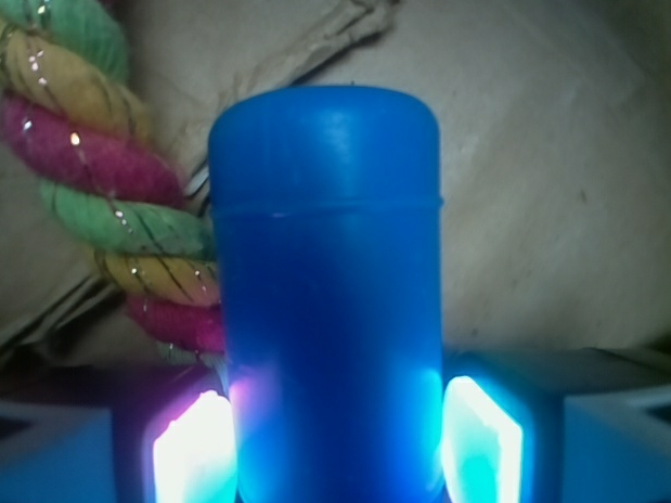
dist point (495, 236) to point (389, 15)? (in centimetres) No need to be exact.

5 centimetres

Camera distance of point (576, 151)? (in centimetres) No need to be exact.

7 centimetres

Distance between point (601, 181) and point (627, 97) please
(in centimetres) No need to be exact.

2 centimetres

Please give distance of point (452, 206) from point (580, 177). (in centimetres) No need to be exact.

3 centimetres

